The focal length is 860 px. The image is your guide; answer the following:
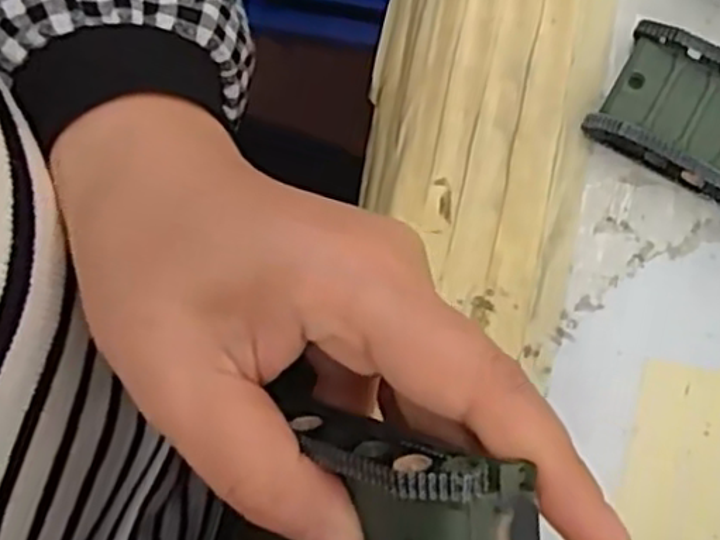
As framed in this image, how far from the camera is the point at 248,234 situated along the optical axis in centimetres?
19.8

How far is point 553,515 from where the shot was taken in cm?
17.7

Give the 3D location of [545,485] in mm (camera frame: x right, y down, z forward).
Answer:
(38, 44, 175)

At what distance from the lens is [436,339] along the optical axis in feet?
0.589

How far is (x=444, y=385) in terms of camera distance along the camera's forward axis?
7.04 inches

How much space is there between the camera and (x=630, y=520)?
254 millimetres

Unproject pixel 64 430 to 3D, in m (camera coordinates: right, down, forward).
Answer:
(-0.076, 0.042, 0.251)

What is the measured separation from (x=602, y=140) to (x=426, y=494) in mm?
145

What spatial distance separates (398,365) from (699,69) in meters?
0.157

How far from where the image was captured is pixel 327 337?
0.191m

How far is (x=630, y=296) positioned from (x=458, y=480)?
0.387 feet

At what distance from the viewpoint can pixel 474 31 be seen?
0.280 m

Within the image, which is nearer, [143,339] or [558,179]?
[143,339]

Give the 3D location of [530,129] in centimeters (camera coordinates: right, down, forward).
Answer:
(5.6, -4.6, 27.6)

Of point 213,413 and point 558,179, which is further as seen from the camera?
point 558,179

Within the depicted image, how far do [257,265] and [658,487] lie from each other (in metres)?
0.145

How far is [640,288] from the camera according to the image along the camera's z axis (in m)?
0.266

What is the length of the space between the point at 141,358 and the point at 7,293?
0.033 meters

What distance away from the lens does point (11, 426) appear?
22.4 centimetres
